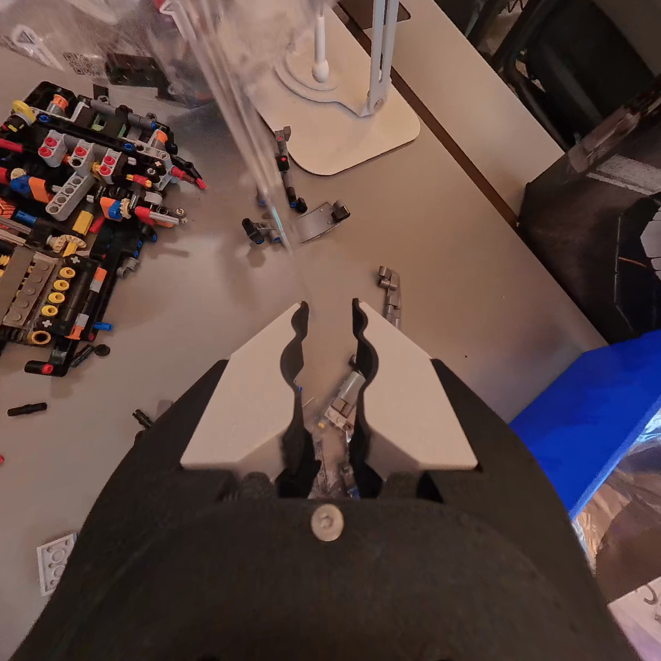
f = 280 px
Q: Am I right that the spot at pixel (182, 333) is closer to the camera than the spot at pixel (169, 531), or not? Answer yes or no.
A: no
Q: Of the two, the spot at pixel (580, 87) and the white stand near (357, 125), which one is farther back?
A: the spot at pixel (580, 87)
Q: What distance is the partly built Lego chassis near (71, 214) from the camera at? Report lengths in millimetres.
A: ~194mm
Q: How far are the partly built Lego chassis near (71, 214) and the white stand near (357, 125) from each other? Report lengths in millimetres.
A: ~269mm
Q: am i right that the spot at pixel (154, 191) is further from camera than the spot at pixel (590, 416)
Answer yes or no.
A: yes
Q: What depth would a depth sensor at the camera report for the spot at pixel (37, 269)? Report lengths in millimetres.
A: ~164mm
